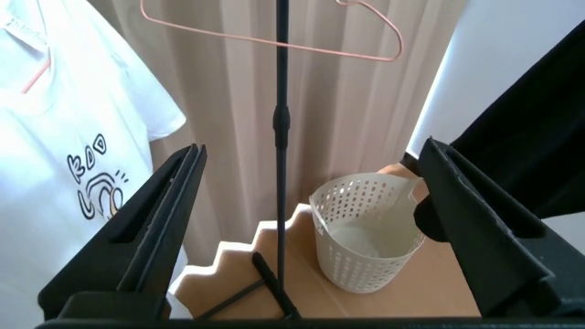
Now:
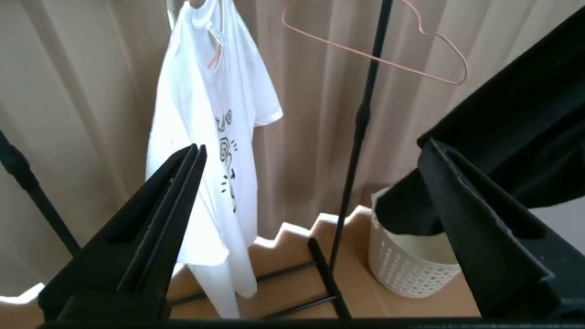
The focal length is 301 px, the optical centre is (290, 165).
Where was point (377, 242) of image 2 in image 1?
[325, 247]
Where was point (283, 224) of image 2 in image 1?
[220, 244]
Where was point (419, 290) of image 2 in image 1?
[374, 284]
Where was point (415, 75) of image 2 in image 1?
[332, 59]
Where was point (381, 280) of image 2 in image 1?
[336, 282]
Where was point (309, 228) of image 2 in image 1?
[250, 242]
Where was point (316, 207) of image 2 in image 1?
[254, 217]
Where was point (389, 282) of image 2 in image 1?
[344, 284]
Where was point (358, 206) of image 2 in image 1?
[298, 206]
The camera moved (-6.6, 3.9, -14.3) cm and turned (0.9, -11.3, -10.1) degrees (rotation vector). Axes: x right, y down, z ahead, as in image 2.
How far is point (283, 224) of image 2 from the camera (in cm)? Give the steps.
In image 1: (220, 244)
Lens distortion: small
Without the rotation = (220, 244) rotated by (-0.9, 11.3, 10.1) degrees = (267, 239)
Disparity in x = 267 − 283 = -16 px
Pixels from centre = 267 − 290 = -23 px
Depth = (focal length × move right − pixels from centre × move ahead) / disparity = (301 × (-6.6) − (-23) × (-14.3)) / (-16) = (-1986.6 − 328.9) / (-16) = -2315.5 / (-16) = 144.7 cm
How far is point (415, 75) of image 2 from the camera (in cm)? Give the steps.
In image 1: (332, 59)
Lens distortion: small
Without the rotation = (332, 59) rotated by (-0.9, 11.3, 10.1) degrees = (413, 73)
Disparity in x = 413 − 415 = -2 px, too small to triangulate
Depth ≈ 106.0 cm
